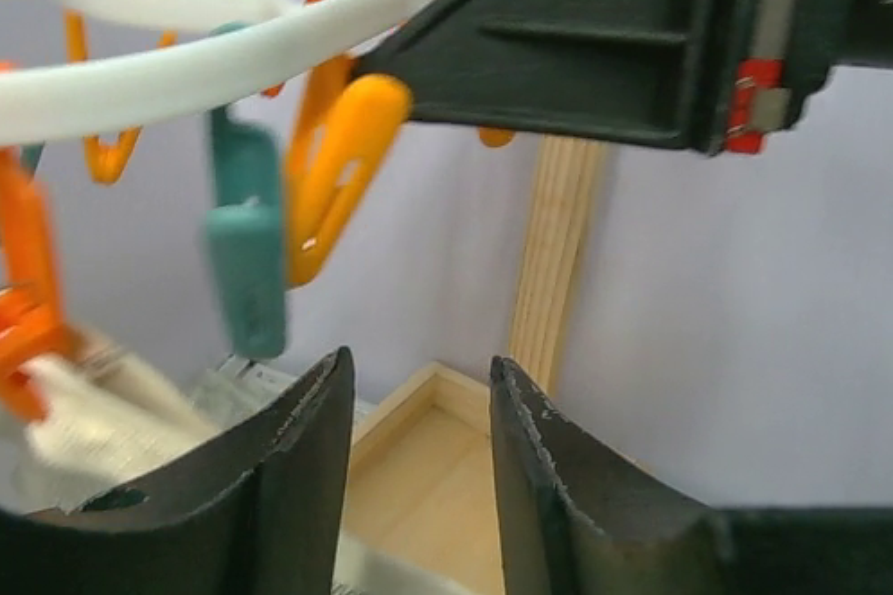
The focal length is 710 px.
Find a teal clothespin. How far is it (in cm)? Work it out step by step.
Pixel: (245, 238)
Edge pixels: (239, 122), (250, 359)
Span in pixels = √((250 − 239)² + (359 − 122)²) = 237 px
Physical span ≈ 5.2 cm
Distance = focal length × physical span / span in pixels = 710 × 5.2 / 237 = 15.6 cm
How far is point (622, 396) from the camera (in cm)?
64.2
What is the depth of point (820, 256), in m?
0.52
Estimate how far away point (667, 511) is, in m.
0.07
